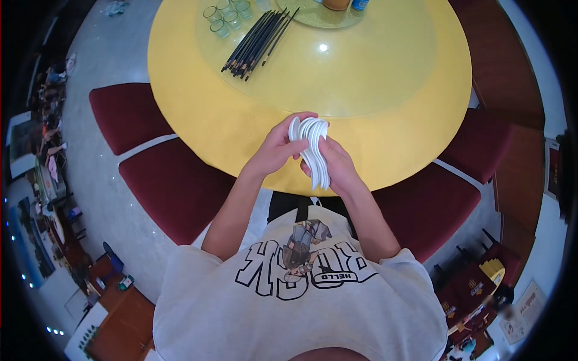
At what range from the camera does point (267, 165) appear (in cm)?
30.8

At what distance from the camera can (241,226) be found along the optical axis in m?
0.36

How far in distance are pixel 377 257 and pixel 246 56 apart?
0.67 metres

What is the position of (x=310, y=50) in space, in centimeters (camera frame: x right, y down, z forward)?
(6.6, -40.5, 48.8)

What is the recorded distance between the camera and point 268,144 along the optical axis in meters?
0.31

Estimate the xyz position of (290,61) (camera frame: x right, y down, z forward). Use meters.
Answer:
(0.000, -0.367, 0.503)

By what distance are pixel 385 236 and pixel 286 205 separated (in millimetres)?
385

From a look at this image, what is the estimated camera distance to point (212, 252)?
1.106ft

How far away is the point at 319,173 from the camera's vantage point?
0.34m

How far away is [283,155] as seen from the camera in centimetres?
29.5

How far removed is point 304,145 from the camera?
293mm

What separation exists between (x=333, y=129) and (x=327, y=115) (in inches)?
1.90

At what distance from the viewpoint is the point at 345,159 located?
0.30 metres

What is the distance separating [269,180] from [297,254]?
34.6 centimetres

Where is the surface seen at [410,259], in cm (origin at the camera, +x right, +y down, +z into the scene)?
(24.5, 16.8, 29.3)

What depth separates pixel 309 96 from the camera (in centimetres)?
53.5
